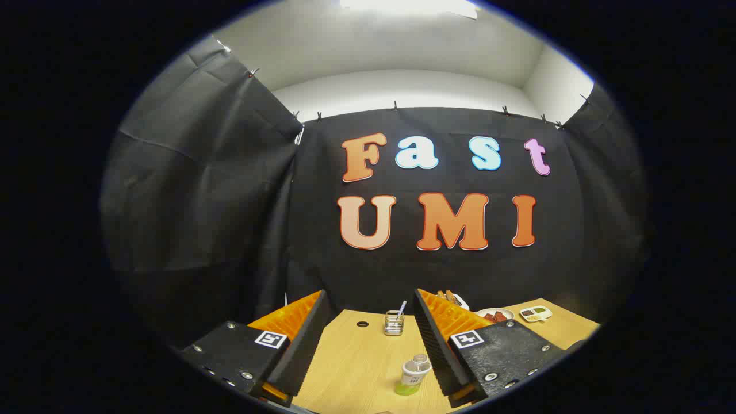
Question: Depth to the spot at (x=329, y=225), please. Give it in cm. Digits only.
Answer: 95.3

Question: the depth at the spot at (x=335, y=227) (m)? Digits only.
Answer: 0.945

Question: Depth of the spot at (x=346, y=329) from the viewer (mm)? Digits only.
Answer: 623

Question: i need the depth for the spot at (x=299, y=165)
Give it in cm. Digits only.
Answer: 106.7

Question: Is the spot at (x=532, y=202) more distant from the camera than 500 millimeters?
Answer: yep

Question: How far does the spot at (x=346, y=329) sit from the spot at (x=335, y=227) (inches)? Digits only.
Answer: 22.3

